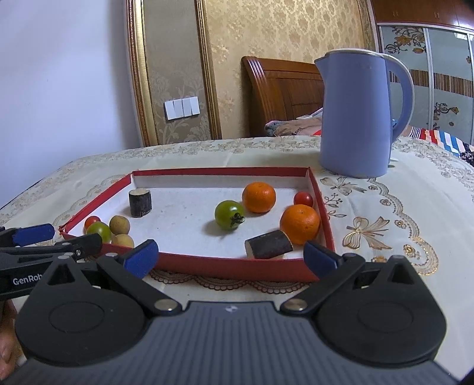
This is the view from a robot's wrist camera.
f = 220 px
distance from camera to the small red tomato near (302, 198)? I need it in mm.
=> Roughly 265 millimetres from the viewpoint.
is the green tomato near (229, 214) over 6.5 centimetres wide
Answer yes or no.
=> No.
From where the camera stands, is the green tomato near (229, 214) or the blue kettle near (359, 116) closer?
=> The green tomato is nearer the lens.
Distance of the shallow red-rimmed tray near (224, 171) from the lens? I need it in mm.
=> About 350 millimetres.
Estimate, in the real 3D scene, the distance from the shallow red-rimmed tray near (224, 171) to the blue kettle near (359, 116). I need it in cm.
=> Estimated: 25.1 centimetres.
